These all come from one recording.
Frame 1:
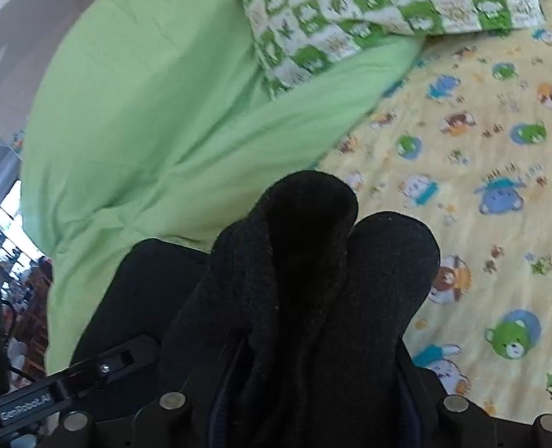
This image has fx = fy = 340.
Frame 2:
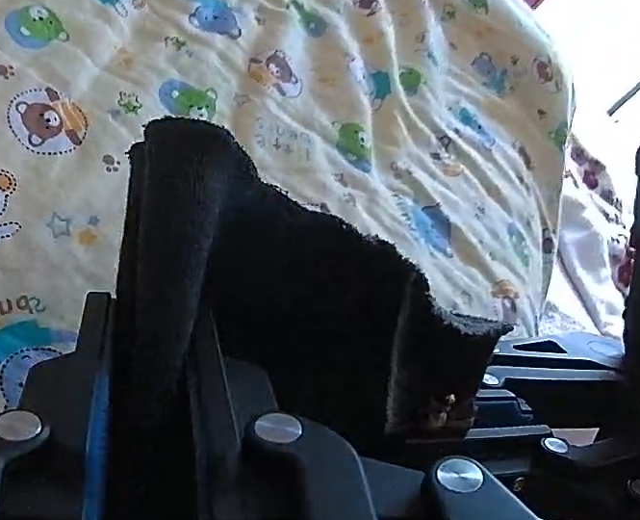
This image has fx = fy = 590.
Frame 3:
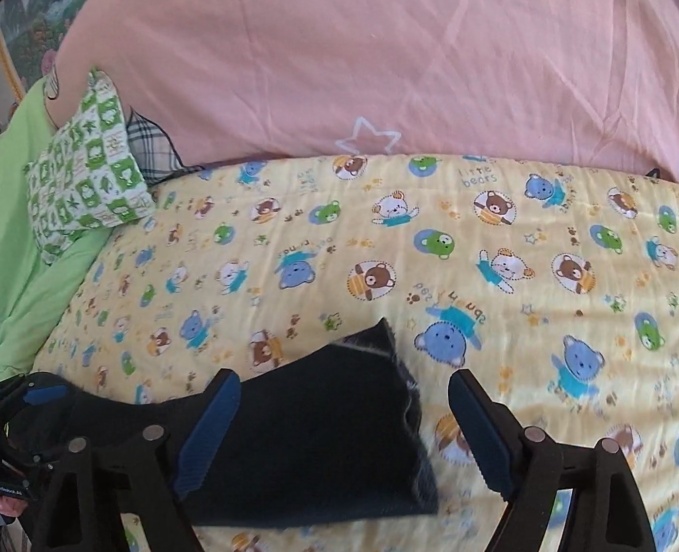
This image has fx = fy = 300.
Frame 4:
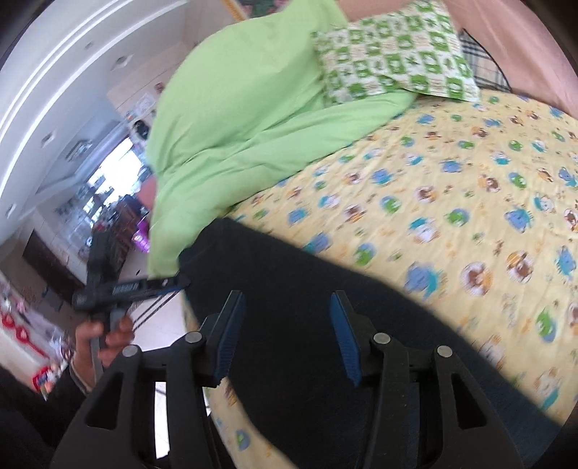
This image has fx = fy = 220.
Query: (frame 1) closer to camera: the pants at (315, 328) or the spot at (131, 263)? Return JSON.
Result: {"estimate": "pants at (315, 328)"}
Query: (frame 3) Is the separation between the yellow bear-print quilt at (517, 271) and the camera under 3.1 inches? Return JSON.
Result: {"estimate": false}
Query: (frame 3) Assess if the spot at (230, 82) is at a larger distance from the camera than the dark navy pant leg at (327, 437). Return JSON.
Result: {"estimate": true}
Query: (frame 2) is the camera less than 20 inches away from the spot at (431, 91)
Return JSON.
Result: {"estimate": true}
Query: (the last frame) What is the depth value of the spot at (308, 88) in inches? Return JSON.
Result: {"estimate_in": 18.4}
